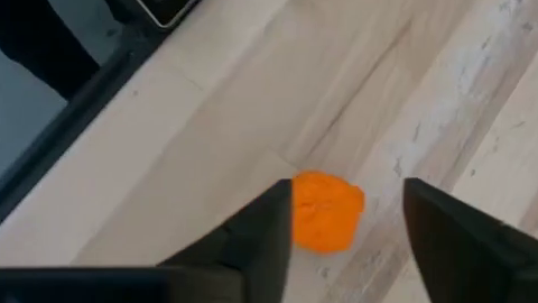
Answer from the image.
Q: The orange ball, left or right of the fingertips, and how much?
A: left 0.4 centimeters
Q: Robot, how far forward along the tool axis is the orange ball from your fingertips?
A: approximately 4.7 centimeters
